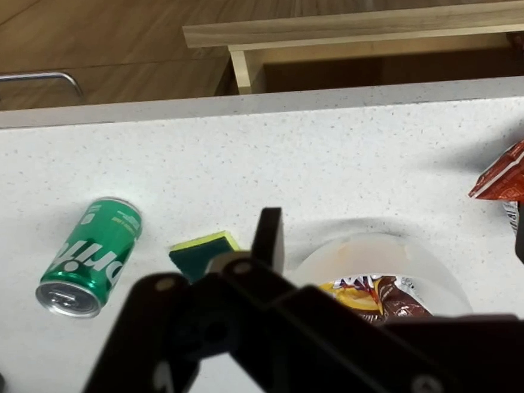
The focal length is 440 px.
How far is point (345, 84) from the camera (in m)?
0.52
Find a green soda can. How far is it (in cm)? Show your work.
Location: (82, 275)
Edge pixels: (66, 241), (119, 276)
Size in pixels = sqrt((119 - 66)^2 + (276 - 241)^2) = 64 px
Actual size: about 5.6 cm
Distance from the camera = focal length * actual size / size in pixels = 440 * 5.6 / 64 = 38.5 cm
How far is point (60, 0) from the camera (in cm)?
83.3
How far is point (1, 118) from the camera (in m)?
0.41
